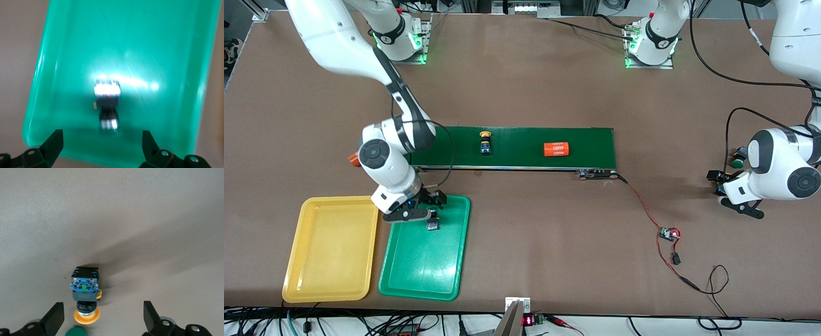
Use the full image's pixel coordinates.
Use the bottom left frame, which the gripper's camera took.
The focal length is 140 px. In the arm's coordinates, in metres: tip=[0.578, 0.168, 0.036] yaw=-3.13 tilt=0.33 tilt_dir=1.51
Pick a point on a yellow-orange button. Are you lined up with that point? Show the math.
Yellow-orange button: at (85, 294)
Where the gripper would land: (107, 281)
Gap right in the image ≈ -0.027 m
Gap up in the image ≈ -0.001 m
Image right, in the arm's axes = (cos(yaw), sin(yaw)) = (cos(-3.13), sin(-3.13)) = (-1.000, -0.012)
Image up, in the arm's axes = (-sin(yaw), cos(yaw)) = (0.012, -1.000)
Move = gap right · image right + gap up · image up = -0.027 · (-1.000, -0.012) + (-0.001) · (0.012, -1.000) = (0.027, 0.001) m
Target = tip + move = (0.578, 0.168) + (0.027, 0.001) = (0.605, 0.169) m
Distance to move = √(0.027² + 0.001²) = 0.027 m
Lined up (within 0.02 m)? 0.027 ≥ 0.02, so no
